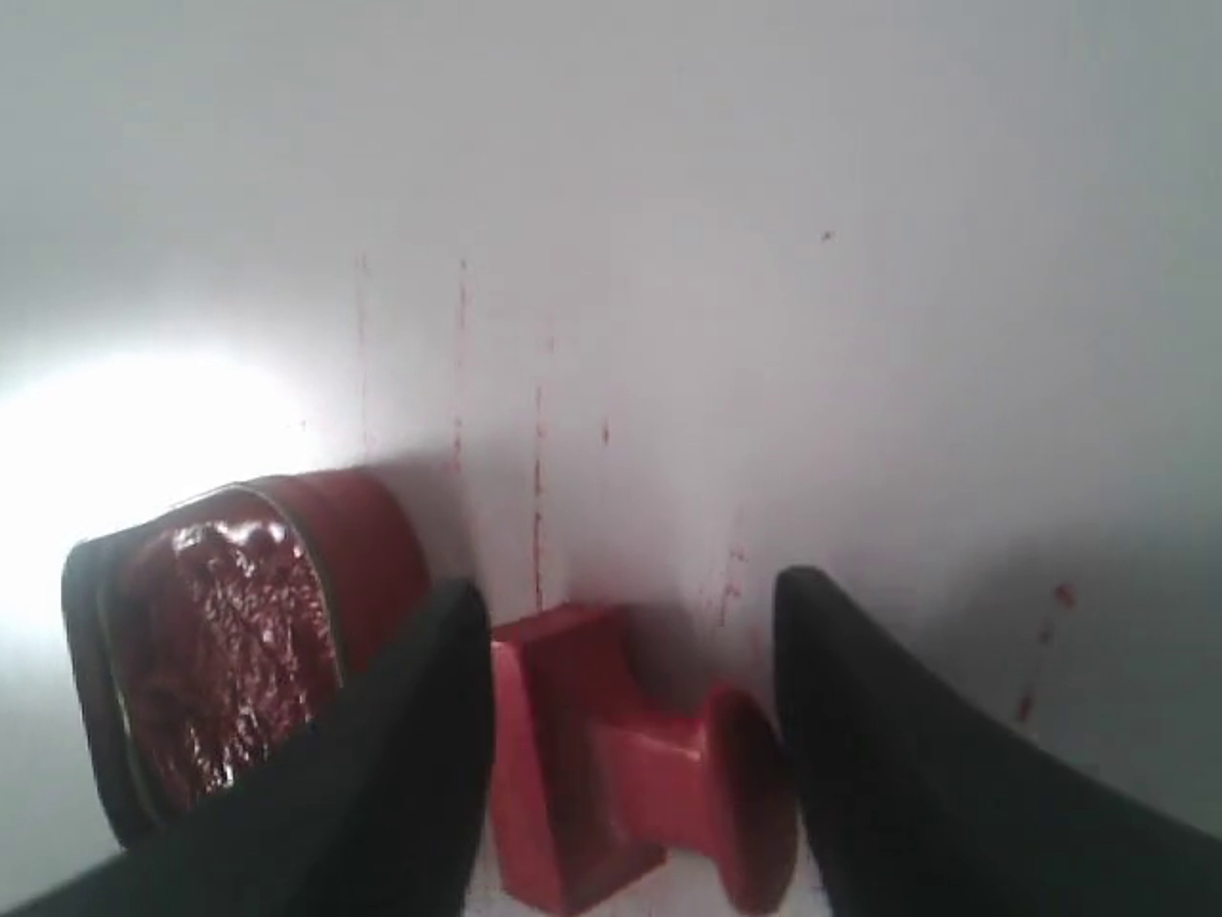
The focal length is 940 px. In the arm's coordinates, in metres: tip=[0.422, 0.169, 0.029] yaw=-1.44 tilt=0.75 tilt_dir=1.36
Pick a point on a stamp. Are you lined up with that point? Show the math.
Stamp: pixel (621, 763)
Going straight down, the gripper lands at: (723, 633)
Error right in the picture ~ -0.006 m
Error up in the picture ~ -0.016 m
Picture right, in the arm's axes = (cos(yaw), sin(yaw)) = (cos(-1.44), sin(-1.44)) = (0.130, -0.991)
Picture up, in the arm's axes = (-sin(yaw), cos(yaw)) = (0.991, 0.130)
Move = error right * picture right + error up * picture up = -0.006 * (0.130, -0.991) + (-0.016) * (0.991, 0.130) = (-0.017, 0.004) m
New position = tip + move = (0.422, 0.169) + (-0.017, 0.004) = (0.405, 0.173) m
Distance to move = sqrt((-0.017)**2 + 0.004**2) = 0.017 m
Lined up (within 0.02 m)? 0.017 < 0.02, so yes
